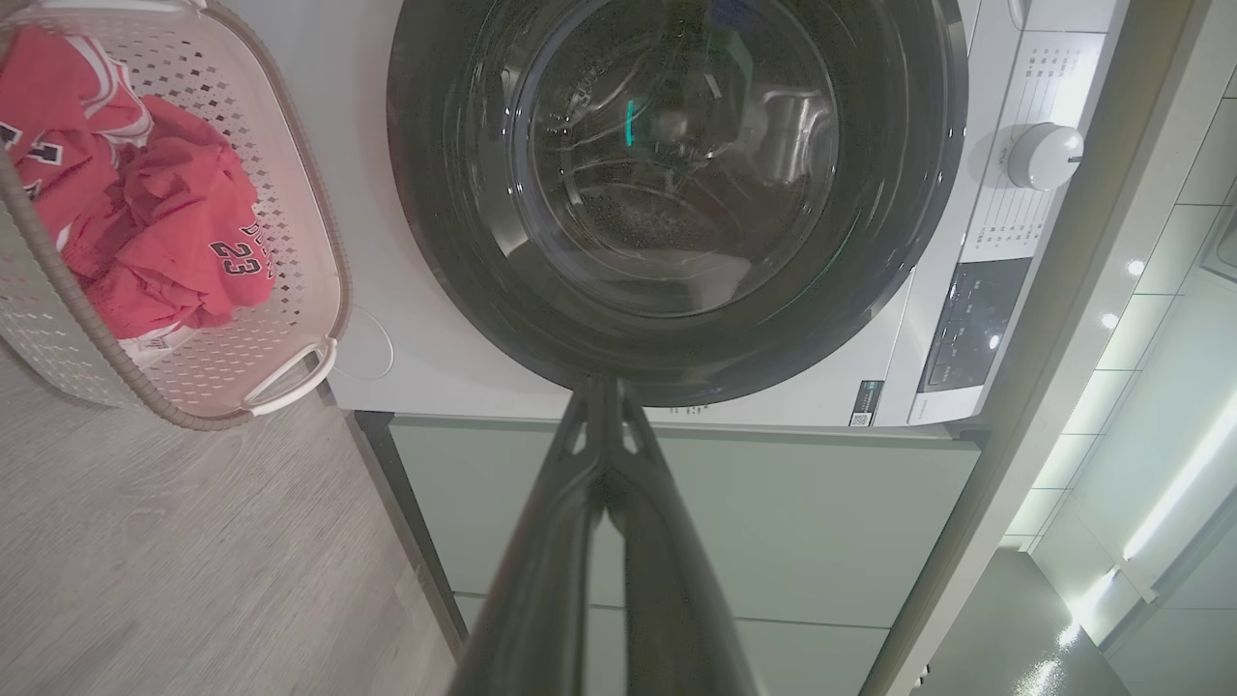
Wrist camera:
Is the white dial at (1046, 156) more than 40mm wide, edge to edge? True or false?
true

